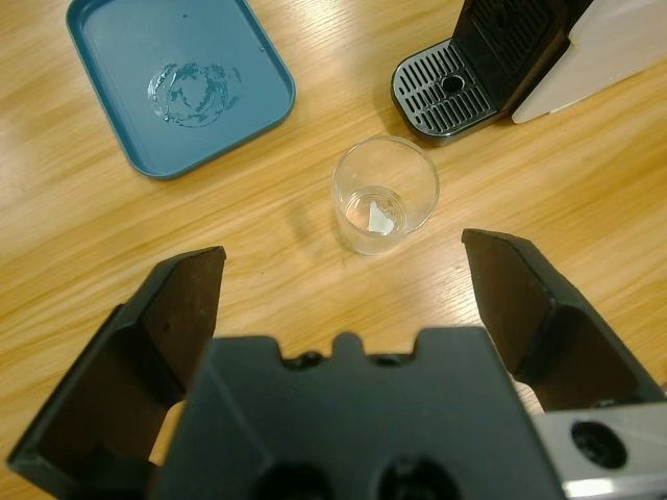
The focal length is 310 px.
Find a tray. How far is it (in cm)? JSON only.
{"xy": [191, 78], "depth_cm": 30.2}
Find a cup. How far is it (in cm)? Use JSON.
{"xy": [386, 184], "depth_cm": 28.3}
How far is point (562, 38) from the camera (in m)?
0.194
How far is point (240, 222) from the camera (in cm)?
28.6
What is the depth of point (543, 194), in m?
0.290
